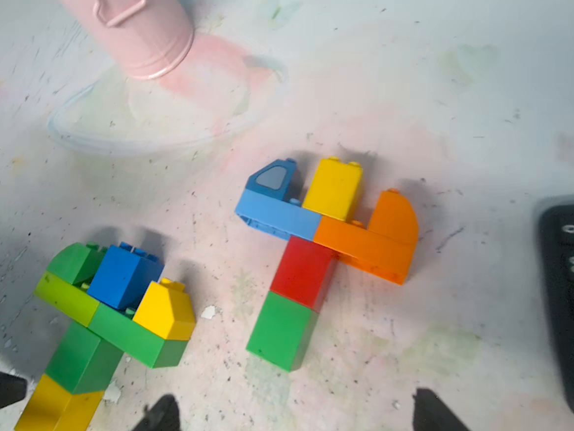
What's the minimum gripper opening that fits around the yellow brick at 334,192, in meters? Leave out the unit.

0.036

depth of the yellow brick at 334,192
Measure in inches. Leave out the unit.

9.5

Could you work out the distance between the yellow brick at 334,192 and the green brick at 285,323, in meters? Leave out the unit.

0.092

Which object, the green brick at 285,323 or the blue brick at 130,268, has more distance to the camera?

blue brick

